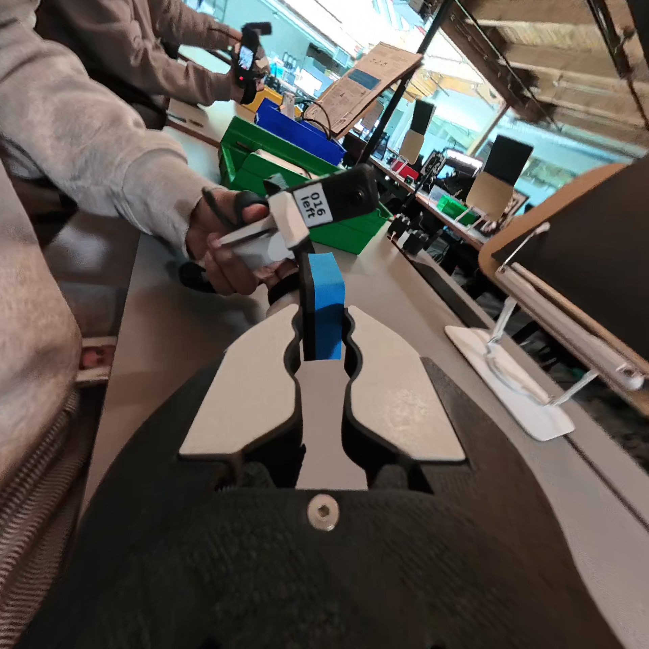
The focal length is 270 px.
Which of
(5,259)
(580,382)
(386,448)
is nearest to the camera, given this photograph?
(386,448)

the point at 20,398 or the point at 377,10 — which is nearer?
the point at 20,398

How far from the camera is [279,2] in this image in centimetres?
453.9

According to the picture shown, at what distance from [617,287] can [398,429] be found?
0.439m

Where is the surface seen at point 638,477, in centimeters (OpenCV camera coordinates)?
(50.8, 24.8, 44.0)

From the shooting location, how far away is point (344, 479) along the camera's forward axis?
0.212 metres

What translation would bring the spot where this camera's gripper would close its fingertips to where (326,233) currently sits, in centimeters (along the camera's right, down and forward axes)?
(0.4, -16.5, 36.5)

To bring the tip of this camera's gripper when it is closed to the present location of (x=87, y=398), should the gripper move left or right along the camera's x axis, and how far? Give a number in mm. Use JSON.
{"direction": "left", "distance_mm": 210}

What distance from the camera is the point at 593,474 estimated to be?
38.5 centimetres

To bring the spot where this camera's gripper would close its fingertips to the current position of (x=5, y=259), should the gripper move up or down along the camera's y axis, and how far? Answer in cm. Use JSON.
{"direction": "up", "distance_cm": 3.9}

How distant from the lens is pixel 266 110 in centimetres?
76.4

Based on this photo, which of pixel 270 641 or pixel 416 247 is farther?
pixel 416 247

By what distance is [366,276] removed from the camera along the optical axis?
1.707 ft

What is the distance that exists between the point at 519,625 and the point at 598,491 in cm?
49.5

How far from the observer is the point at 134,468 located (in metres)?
0.060

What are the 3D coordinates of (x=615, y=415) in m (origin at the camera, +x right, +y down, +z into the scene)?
(2.900, 0.913, 2.718)

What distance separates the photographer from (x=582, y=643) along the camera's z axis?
3.9cm

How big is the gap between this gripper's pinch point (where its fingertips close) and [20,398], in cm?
21.3

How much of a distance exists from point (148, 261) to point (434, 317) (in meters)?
0.468

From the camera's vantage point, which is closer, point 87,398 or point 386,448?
point 386,448

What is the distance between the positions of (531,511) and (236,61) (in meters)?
1.126

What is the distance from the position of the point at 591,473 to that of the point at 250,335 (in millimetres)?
534

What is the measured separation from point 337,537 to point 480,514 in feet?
0.097

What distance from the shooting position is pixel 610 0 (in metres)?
3.217

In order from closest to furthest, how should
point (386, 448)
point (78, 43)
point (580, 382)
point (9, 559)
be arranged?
point (386, 448) < point (9, 559) < point (580, 382) < point (78, 43)

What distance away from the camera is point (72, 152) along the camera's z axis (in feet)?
0.784

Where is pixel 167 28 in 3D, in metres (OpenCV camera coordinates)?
(-0.446, -0.839, 0.773)
